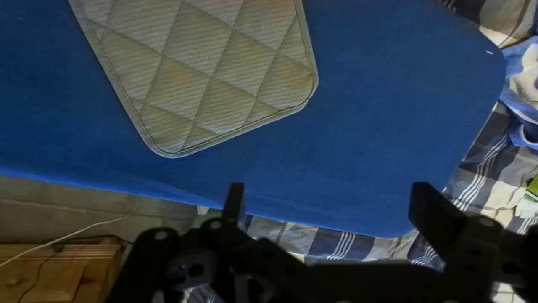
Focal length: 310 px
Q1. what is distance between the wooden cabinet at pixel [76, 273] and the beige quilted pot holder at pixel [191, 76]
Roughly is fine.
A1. ~128 centimeters

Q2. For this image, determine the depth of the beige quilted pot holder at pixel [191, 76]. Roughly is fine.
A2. ~33 centimeters

